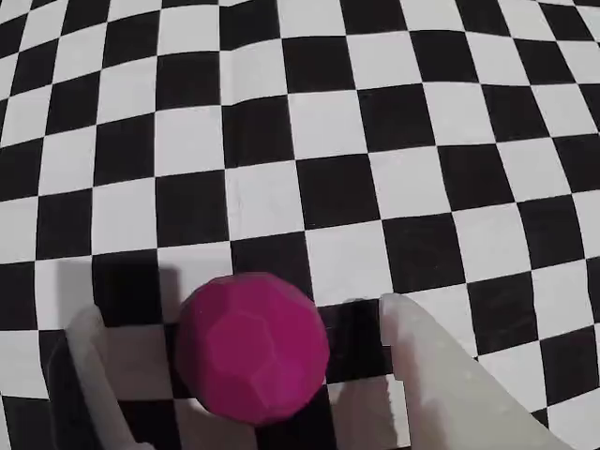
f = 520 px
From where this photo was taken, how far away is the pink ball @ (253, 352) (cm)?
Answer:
9.3 centimeters.
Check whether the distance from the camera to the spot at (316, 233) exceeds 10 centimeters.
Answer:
yes
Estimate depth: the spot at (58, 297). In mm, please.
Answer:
121 millimeters or so.
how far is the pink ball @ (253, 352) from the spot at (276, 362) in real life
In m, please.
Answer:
That's roughly 0.005 meters.
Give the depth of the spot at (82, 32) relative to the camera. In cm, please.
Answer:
Close to 14.6 centimeters.
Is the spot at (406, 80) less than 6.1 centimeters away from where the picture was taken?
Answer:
no
